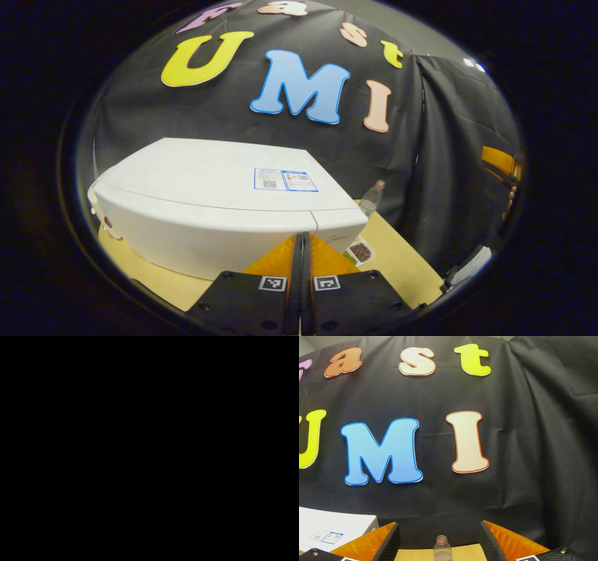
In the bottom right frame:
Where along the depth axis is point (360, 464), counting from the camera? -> Around 60.2 cm.
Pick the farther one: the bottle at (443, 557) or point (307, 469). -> Point (307, 469) sits farther back.
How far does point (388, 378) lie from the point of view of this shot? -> Point (388, 378) sits about 65.5 cm away.
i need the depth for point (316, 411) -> 55.0 cm, roughly.
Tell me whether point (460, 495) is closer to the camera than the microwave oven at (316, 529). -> no
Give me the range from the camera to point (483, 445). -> 71.4 cm.
